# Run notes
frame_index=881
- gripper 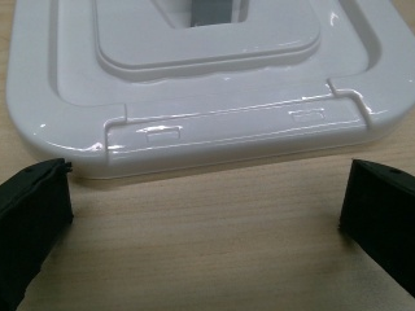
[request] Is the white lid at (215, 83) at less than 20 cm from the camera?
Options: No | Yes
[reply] Yes
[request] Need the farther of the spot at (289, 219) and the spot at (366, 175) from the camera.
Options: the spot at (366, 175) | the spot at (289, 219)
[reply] the spot at (289, 219)
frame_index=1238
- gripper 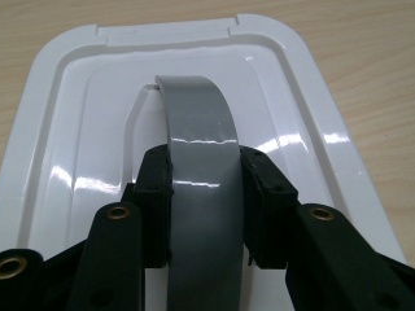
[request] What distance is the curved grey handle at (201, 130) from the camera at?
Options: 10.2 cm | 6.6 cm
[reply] 10.2 cm
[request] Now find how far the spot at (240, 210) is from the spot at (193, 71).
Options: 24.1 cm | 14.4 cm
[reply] 14.4 cm
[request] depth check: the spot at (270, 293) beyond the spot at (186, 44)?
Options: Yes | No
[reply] No
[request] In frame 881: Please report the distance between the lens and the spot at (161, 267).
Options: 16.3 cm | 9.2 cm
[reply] 9.2 cm
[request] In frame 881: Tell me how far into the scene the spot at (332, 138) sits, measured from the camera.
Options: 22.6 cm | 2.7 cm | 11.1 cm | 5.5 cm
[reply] 11.1 cm
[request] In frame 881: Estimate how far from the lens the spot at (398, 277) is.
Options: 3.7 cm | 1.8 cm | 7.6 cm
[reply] 7.6 cm
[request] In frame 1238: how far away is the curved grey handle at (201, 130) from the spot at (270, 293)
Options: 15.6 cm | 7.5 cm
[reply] 7.5 cm
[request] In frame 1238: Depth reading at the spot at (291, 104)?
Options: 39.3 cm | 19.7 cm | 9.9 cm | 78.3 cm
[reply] 19.7 cm
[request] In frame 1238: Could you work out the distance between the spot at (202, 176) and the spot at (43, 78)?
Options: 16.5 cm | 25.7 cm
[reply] 16.5 cm
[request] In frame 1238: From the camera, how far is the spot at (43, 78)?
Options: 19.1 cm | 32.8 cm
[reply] 19.1 cm
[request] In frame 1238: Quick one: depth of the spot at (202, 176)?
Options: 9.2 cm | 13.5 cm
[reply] 9.2 cm
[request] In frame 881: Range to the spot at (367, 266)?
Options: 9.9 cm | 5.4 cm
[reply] 9.9 cm
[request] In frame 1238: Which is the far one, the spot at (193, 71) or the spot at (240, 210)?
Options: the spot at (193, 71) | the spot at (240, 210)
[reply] the spot at (193, 71)
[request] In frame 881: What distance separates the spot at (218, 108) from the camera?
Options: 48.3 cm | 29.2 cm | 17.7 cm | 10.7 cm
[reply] 10.7 cm
